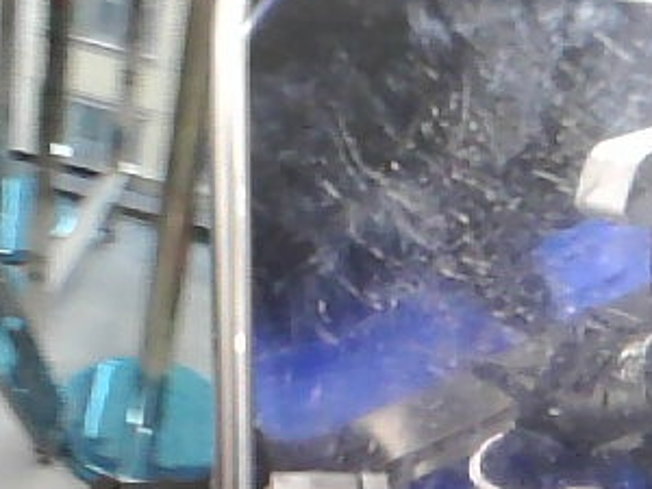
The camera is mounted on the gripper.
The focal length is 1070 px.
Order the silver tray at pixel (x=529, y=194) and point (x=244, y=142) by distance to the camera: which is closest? point (x=244, y=142)
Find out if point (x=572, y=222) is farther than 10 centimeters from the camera yes
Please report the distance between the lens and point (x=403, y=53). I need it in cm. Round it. 20 centimeters
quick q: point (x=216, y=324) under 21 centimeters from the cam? yes
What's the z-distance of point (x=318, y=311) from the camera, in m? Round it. 0.18 meters
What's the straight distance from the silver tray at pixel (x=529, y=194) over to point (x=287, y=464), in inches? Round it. 3 inches
